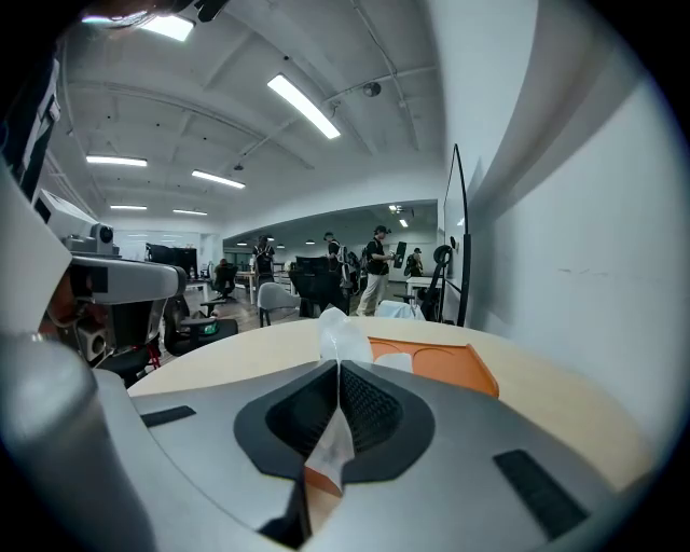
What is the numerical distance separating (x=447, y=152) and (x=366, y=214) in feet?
9.880

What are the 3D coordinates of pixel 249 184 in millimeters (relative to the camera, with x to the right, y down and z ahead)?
(-2877, -2904, 4197)

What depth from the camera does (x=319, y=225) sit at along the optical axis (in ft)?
16.125

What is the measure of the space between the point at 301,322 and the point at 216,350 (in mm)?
323

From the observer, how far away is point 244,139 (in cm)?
234.5

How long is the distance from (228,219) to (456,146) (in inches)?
277.62

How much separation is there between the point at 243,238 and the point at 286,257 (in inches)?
71.35

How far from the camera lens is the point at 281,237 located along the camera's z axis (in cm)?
543.7

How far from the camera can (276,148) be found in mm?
2633

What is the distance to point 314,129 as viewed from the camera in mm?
2259

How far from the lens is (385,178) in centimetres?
277.2

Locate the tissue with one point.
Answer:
(340, 337)

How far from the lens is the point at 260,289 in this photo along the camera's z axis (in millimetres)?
1445

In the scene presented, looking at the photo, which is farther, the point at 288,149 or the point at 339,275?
the point at 288,149

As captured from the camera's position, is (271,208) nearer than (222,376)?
No

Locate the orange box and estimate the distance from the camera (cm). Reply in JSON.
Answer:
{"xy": [431, 366], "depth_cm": 22.8}

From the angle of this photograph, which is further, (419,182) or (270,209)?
(270,209)

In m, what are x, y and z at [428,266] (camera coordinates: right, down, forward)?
(2.783, -0.392, 4.912)

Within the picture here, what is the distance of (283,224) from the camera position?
4.279 meters
